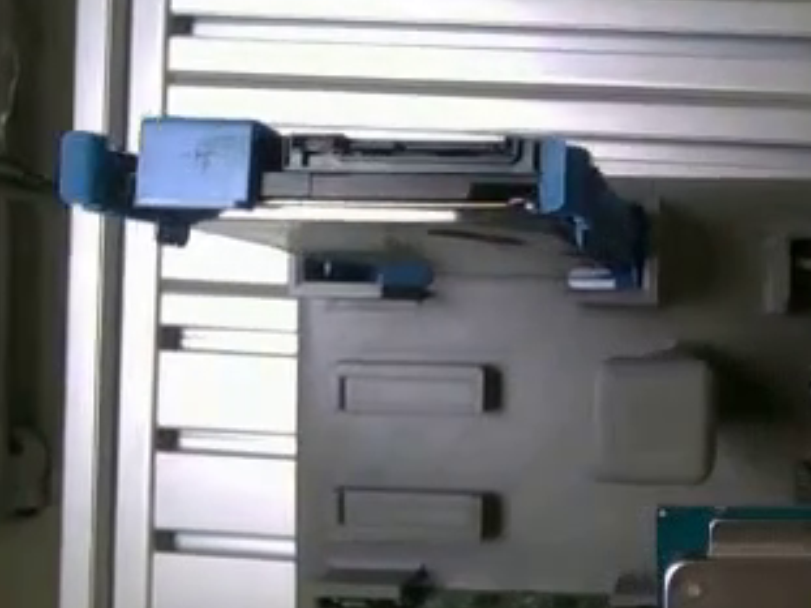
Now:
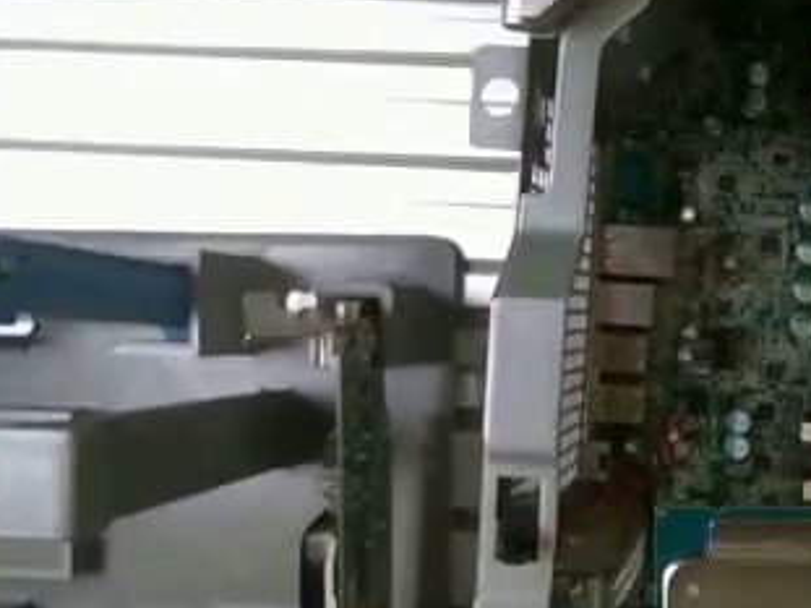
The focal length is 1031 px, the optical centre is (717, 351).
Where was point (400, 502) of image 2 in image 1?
out of view
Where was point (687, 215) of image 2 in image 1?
out of view
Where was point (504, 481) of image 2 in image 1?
out of view
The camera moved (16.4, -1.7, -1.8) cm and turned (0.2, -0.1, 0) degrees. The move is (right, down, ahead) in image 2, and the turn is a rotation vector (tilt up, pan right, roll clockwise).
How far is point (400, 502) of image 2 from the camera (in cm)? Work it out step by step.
Match in image 1: out of view, so can't triangulate
Depth by eye ~ 40.2 cm
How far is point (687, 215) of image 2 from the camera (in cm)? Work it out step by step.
Match in image 1: out of view, so can't triangulate
Depth by eye ~ 36.7 cm
